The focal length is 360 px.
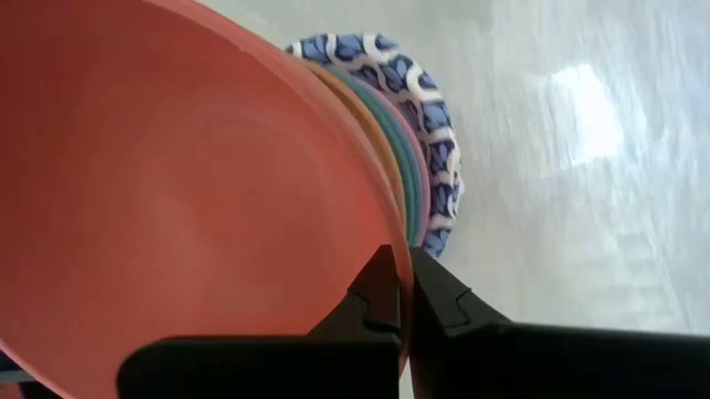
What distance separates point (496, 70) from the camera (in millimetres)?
262

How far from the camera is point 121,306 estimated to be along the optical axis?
143 millimetres

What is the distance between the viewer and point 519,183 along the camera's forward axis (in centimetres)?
26.5

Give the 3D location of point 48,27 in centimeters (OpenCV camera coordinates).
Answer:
(-9.0, -5.1, 10.4)

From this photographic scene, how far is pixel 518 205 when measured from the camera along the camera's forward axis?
267 millimetres

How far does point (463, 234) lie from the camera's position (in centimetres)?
28.3

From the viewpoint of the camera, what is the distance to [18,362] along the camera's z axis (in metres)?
0.13

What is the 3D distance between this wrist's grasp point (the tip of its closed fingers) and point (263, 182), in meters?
0.06

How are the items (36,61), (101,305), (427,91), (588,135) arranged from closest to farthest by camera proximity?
(36,61) → (101,305) → (427,91) → (588,135)

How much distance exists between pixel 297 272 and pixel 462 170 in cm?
18.3

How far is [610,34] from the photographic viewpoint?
0.777 feet

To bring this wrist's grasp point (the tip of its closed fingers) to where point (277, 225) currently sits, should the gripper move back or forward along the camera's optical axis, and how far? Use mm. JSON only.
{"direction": "forward", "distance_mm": 31}

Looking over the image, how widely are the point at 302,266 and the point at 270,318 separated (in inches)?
0.98

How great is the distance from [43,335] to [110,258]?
33 millimetres

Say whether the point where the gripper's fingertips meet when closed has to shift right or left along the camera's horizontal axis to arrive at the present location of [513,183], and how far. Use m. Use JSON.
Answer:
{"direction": "right", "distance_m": 0.108}

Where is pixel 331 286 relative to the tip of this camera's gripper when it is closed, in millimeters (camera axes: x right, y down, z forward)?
(-19, 13, 25)

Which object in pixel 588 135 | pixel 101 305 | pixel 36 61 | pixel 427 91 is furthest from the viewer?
pixel 588 135

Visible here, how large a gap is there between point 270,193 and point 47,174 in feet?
0.27

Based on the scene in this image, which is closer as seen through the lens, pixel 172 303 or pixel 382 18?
pixel 172 303

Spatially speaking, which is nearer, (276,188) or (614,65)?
(276,188)

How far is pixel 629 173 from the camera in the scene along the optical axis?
0.24 metres

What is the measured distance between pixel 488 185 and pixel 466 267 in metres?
0.07

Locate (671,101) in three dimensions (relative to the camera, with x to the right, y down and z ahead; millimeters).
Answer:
(203, -64, 227)

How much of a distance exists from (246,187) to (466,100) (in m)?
0.20

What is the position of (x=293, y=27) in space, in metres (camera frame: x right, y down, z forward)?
(-0.055, -0.157, 0.322)

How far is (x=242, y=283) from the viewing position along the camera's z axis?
14.5 centimetres
